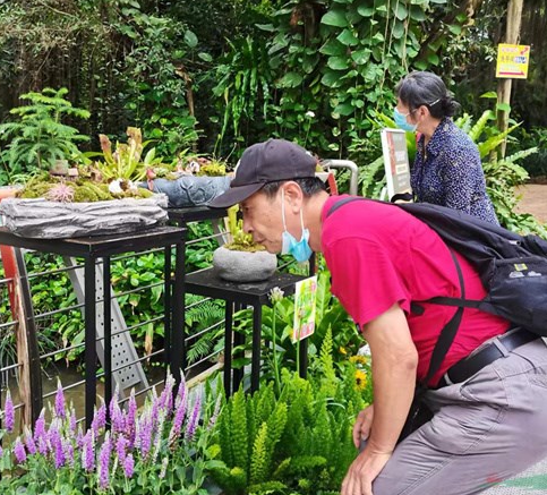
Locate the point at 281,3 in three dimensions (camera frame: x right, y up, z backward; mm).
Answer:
(79, 2417, -6072)

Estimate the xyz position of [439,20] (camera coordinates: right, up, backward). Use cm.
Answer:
(156, 212, -578)

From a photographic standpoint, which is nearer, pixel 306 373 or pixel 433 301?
pixel 433 301

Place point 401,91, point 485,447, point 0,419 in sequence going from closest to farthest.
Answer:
point 485,447 → point 0,419 → point 401,91

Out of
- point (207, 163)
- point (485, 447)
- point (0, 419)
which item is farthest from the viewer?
point (207, 163)

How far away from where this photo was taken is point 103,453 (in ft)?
4.54

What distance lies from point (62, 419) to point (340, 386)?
41.8 inches

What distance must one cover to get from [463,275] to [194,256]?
3.60 m

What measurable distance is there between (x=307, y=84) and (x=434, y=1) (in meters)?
1.27

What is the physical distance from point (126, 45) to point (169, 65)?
61cm

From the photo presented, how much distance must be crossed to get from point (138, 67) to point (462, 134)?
3.92 m

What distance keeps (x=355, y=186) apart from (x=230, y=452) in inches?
84.2

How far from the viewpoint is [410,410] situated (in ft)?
4.74

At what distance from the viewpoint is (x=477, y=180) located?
2.80m

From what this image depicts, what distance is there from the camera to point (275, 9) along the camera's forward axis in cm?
638

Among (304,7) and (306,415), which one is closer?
(306,415)

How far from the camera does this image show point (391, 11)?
5078mm

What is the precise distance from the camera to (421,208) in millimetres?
1383

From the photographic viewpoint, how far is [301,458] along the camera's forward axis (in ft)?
5.75

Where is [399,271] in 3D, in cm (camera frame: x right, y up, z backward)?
(26, -5, -128)

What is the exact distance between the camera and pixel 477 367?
1.31 m

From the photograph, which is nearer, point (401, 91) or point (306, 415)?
point (306, 415)

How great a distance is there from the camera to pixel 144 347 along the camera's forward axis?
4398 millimetres
